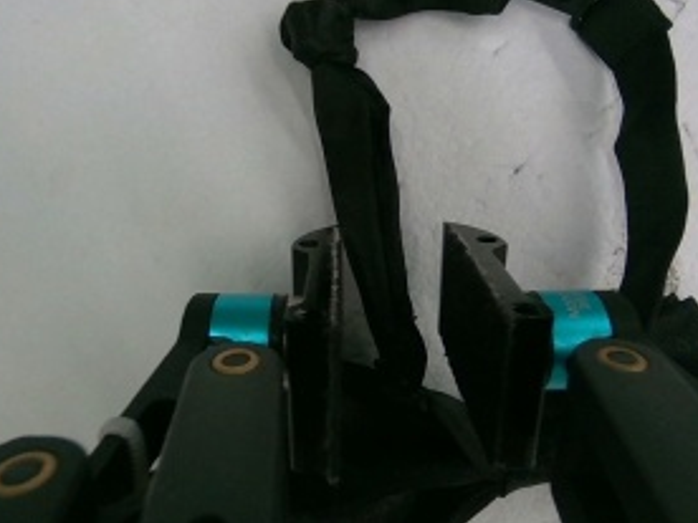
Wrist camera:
[request] Estimate the true distance between the black strap located at (375,253) and the spot at (603,352). Measure in centimeters.
[reply] Estimated: 4.6 centimetres.
[request] How far apart are the spot at (496,89) and the spot at (380,228) in real space, point to point? Measure in centimeters.
[reply] Approximately 4.8 centimetres.
[request] Please report the distance between the lens and the black strap located at (375,253). Measure in centimeters.
[reply] 10.4 centimetres or so.
[request] In this image, is the spot at (380,228) over 6 centimetres away from the camera? True or false?
[reply] true
[request] Is the spot at (603,352) nearer to the point the photo was taken from than the spot at (82,410)? True or false?
[reply] true
